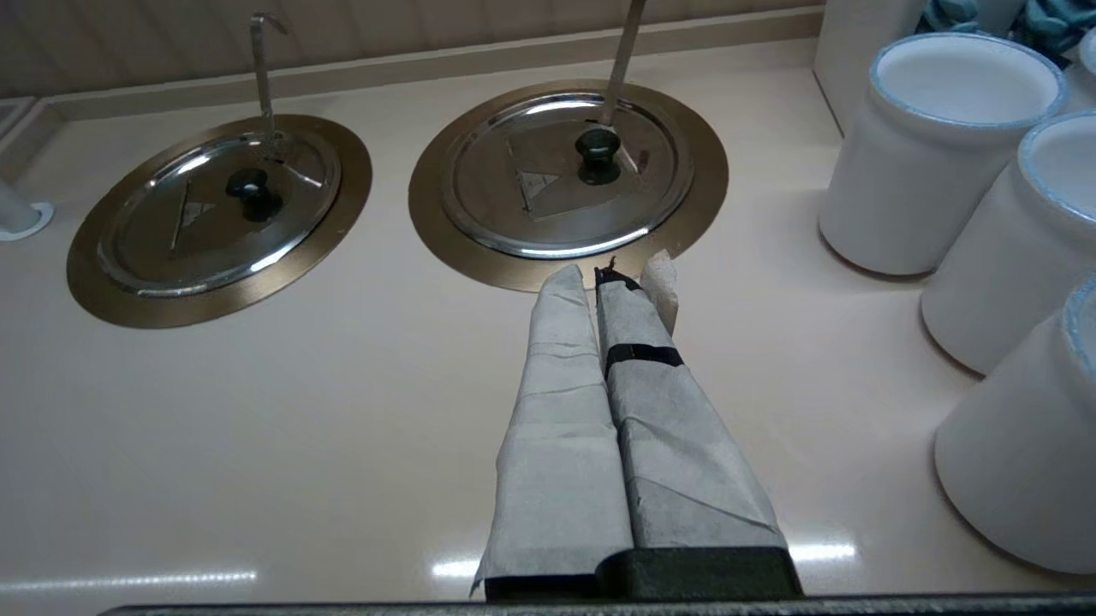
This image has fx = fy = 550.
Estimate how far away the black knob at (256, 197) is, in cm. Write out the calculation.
Physical span ~ 5.1 cm
Endpoints: (237, 171), (271, 216)
Apparent span = sqrt((271 - 237)**2 + (216 - 171)**2) = 56 px
Depth = focal length * physical span / apparent span = 550 * 5.1 / 56 = 50.1 cm
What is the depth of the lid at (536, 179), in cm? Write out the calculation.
Physical span ~ 22.9 cm
Endpoints: (443, 197), (688, 151)
Apparent span = sqrt((688 - 443)**2 + (197 - 151)**2) = 249 px
Depth = focal length * physical span / apparent span = 550 * 22.9 / 249 = 50.6 cm
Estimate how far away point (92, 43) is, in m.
0.63
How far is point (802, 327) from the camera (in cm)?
38.7
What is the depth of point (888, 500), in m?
0.32
